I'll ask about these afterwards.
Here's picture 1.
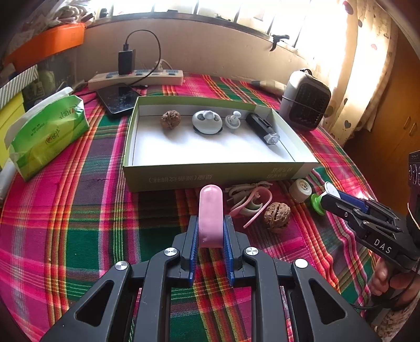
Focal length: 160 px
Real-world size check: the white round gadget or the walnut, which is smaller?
The walnut.
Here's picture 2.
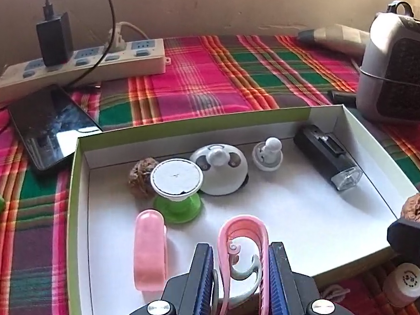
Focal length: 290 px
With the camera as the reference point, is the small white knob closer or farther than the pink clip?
Farther.
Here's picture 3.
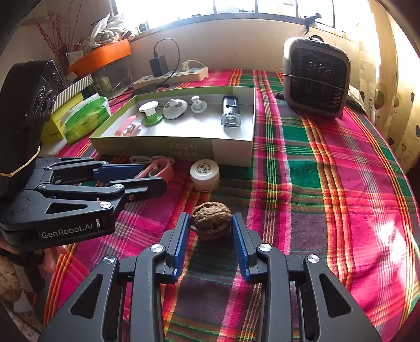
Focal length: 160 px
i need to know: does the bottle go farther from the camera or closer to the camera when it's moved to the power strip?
Farther.
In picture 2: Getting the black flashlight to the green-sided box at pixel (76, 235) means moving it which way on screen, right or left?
Left.
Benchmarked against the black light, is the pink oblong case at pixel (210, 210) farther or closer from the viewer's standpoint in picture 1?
Closer.
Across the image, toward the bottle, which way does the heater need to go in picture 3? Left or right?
Left.
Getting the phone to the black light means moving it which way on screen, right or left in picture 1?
Right.
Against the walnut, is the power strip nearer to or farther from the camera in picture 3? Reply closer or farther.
Farther.
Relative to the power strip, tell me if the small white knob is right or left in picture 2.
Right.
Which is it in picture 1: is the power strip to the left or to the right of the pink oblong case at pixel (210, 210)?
Left.
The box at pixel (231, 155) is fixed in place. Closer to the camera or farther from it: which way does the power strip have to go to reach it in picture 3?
Closer.
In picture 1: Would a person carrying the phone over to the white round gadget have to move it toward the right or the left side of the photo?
Right.
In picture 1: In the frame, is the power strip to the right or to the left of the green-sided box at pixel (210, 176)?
Left.
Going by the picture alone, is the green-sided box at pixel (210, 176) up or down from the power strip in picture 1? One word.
Down.
